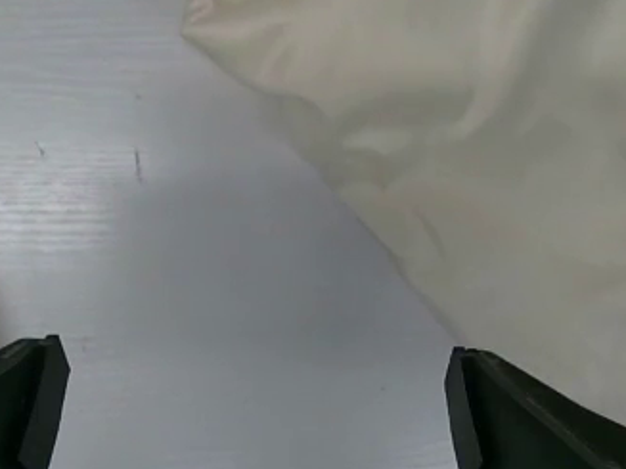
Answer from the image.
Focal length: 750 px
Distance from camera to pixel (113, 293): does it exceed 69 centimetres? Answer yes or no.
no

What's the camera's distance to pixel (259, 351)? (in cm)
approx. 37.7 centimetres

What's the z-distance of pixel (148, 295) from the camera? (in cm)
approx. 36.6 centimetres

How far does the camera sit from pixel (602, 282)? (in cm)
approx. 40.3 centimetres

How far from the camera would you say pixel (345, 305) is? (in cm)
approx. 38.3 centimetres

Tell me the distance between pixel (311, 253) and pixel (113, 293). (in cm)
approx. 9.9 centimetres

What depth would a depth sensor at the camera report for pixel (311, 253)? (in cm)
approx. 37.7 centimetres

